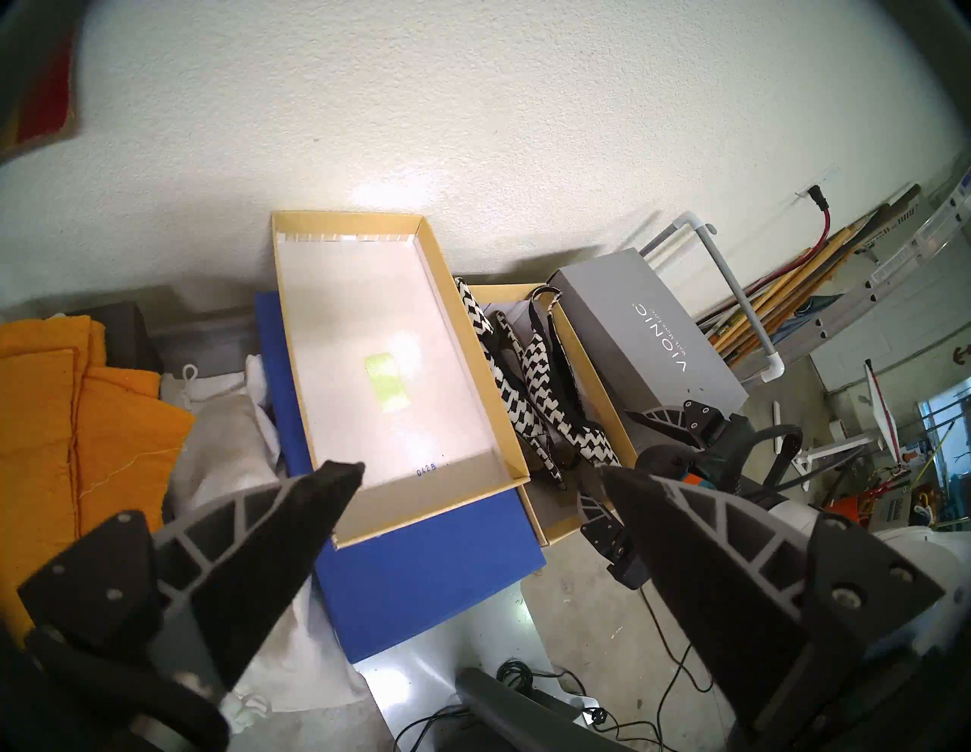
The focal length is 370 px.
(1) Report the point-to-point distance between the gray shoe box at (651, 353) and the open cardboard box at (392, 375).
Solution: About 31.3cm.
